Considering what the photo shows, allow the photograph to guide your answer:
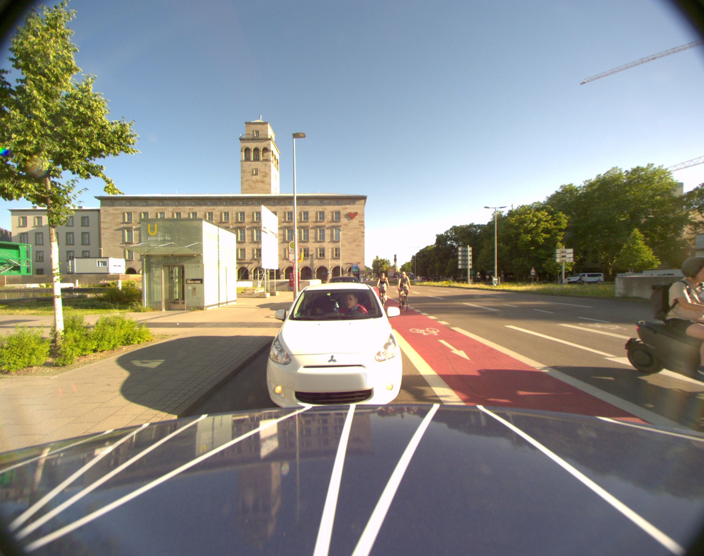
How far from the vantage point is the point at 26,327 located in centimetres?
805

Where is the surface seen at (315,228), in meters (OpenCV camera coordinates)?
(-8.51, -11.67, 55.83)

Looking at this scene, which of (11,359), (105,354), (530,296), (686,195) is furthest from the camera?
(686,195)

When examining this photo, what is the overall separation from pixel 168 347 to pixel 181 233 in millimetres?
7352

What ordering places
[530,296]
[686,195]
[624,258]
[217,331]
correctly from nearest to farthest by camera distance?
1. [217,331]
2. [530,296]
3. [624,258]
4. [686,195]

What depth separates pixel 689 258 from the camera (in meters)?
51.6

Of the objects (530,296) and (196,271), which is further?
(530,296)

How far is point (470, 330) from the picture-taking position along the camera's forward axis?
7.41 meters

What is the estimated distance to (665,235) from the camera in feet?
162

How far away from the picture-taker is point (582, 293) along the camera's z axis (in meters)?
15.2

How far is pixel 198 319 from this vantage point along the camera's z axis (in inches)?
381

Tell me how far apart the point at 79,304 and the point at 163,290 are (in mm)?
6720

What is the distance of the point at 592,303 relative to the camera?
12347 millimetres

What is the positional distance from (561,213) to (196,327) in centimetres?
6760

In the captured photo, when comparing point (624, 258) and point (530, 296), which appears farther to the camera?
point (624, 258)

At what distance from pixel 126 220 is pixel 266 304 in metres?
61.8

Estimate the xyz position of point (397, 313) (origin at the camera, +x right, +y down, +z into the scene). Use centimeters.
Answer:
(199, 149, 1118)

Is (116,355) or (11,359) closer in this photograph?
(11,359)

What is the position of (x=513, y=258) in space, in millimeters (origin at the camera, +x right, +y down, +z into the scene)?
(37599, -5188, 58040)

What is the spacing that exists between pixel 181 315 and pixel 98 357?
20.8ft

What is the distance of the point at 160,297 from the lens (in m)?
11.3

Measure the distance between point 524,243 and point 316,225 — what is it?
43828mm

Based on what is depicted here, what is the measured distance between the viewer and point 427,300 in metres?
16.5
